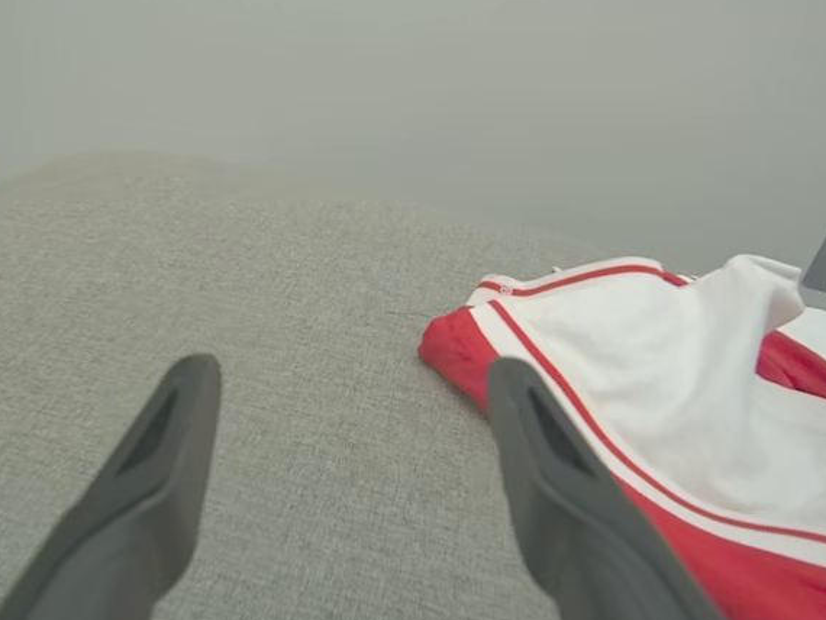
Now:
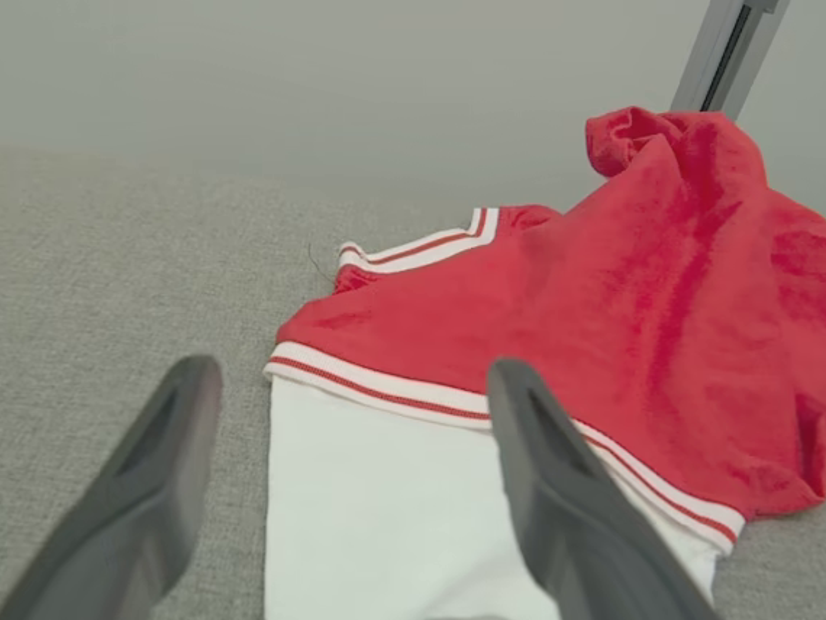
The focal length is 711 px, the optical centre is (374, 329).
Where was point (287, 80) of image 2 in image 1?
[462, 108]
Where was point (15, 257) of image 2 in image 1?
[233, 265]
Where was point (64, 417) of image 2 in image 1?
[289, 424]
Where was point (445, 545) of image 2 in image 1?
hidden
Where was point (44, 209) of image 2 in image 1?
[253, 222]
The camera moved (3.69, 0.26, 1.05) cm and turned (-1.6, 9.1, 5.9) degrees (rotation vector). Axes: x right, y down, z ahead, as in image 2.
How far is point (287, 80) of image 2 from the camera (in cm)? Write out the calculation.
Same point in image 1: (462, 108)
Lens distortion: small
With the camera's turn undone = (462, 108) rotated by (1.6, -9.1, -5.9) degrees = (325, 85)
Shift in x = 325 - 287 = 38 px
Pixels from centre = 325 - 374 = -49 px
Depth = (focal length * move right - pixels from centre * move ahead) / shift = (711 * 3.69 - (-49) * 1.05) / 38 = (2623.59 - (-51.45)) / 38 = 2675.04 / 38 = 70.4 cm
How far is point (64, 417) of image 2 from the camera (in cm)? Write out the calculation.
Same point in image 1: (289, 424)
Lens distortion: small
With the camera's turn undone = (289, 424) rotated by (1.6, -9.1, -5.9) degrees = (182, 421)
Shift in x = 182 - 64 = 118 px
Pixels from centre = 182 - 374 = -192 px
Depth = (focal length * move right - pixels from centre * move ahead) / shift = (711 * 3.69 - (-192) * 1.05) / 118 = (2623.59 - (-201.6)) / 118 = 2825.19 / 118 = 23.9 cm
